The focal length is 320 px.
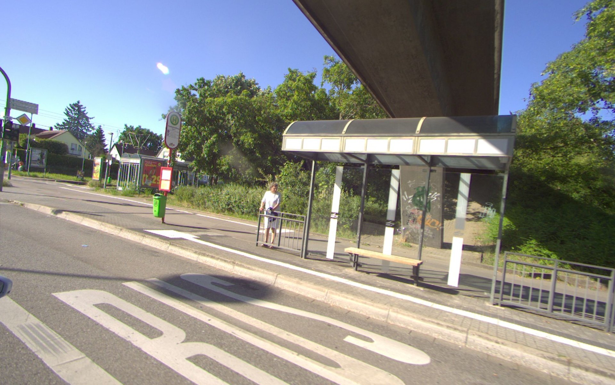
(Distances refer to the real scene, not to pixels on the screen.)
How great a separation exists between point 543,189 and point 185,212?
17069 mm

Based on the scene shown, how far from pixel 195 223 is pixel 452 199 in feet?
44.1

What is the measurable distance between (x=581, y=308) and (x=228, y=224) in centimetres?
1069

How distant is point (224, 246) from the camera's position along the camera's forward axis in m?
7.57

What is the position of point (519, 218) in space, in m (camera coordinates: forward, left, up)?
(11.82, -7.88, -0.60)

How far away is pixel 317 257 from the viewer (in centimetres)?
786

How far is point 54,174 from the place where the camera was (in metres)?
42.9

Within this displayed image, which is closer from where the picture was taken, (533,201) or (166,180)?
(166,180)

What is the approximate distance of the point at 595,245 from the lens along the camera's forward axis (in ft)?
31.7

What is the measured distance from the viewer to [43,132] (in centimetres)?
6916

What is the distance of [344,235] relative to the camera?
12628 mm

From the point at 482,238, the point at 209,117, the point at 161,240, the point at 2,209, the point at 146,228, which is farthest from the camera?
the point at 209,117

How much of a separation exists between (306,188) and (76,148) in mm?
69790

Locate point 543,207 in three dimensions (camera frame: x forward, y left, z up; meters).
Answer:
(13.41, -9.97, -0.27)

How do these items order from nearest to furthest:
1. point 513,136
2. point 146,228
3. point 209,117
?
point 513,136 → point 146,228 → point 209,117

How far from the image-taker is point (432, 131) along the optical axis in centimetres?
501

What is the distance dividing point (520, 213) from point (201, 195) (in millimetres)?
14968

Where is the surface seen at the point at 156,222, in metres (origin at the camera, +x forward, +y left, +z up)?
(10.39, 5.00, -0.68)

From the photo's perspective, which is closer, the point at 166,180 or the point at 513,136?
the point at 513,136

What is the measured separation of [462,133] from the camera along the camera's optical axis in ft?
15.3

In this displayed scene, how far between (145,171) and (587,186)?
2521cm

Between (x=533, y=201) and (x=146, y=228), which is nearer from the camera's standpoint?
(x=146, y=228)

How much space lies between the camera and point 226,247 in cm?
760
